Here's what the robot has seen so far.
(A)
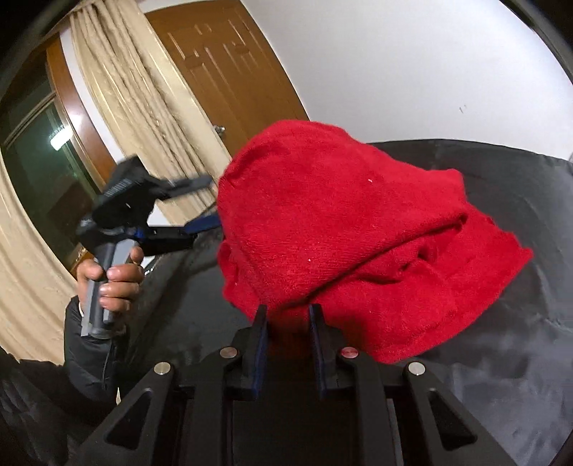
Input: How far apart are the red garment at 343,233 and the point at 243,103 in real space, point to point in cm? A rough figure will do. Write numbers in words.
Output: one hundred fifty-two centimetres
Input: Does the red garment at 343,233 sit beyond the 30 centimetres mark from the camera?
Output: no
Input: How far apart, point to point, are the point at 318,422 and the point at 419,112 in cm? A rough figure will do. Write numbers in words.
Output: one hundred fifty-five centimetres
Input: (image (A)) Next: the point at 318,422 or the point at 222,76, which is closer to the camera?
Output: the point at 318,422
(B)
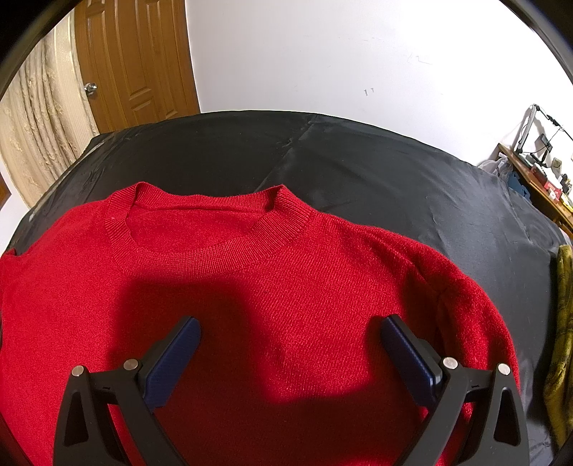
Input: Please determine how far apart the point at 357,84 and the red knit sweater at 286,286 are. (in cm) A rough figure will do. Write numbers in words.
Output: one hundred thirty-nine centimetres
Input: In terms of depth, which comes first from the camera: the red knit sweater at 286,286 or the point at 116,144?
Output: the red knit sweater at 286,286
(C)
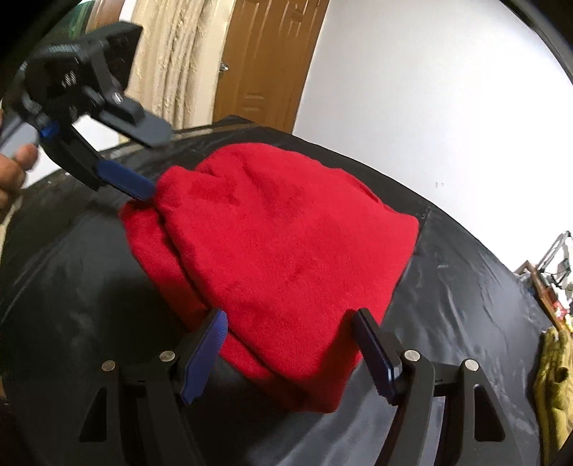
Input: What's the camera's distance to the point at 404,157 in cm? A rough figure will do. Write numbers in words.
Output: one hundred twenty-two centimetres
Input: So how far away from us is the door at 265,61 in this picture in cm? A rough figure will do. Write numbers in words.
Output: one hundred six centimetres
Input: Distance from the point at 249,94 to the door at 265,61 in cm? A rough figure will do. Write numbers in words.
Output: twenty-seven centimetres
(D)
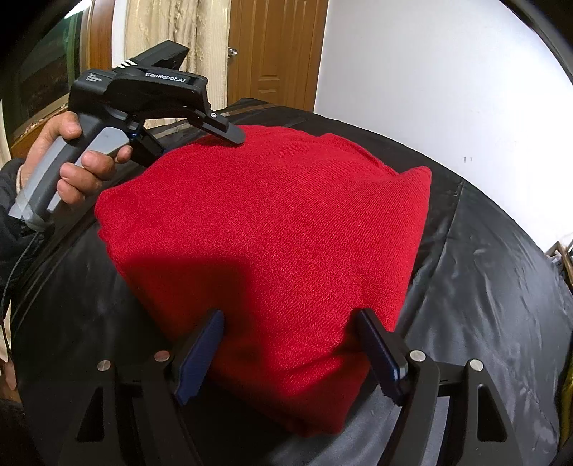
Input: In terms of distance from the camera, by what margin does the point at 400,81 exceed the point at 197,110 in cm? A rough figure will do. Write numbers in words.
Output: eighty-one centimetres
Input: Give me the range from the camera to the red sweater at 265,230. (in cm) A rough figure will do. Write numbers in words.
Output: eleven centimetres
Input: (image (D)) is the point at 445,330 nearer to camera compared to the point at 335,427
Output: no
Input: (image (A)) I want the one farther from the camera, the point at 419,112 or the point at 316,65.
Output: the point at 316,65
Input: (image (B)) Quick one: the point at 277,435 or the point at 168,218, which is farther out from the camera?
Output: the point at 168,218
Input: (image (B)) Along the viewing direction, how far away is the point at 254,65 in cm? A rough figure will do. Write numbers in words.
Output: one hundred five centimetres
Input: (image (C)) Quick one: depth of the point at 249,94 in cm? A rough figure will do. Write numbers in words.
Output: one hundred nineteen centimetres
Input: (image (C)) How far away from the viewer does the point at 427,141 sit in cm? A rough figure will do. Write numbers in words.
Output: one hundred seven centimetres
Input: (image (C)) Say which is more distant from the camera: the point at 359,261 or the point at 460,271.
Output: the point at 460,271
